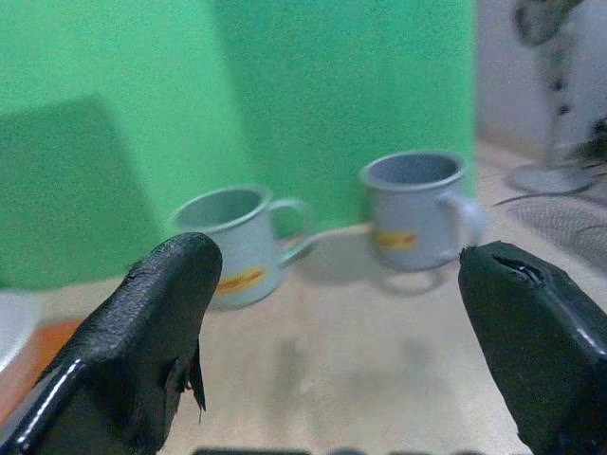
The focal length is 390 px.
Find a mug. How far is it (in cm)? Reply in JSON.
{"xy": [420, 206], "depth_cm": 30.1}
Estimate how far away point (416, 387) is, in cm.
23.1
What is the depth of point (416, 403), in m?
0.222
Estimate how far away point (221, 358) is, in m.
0.283
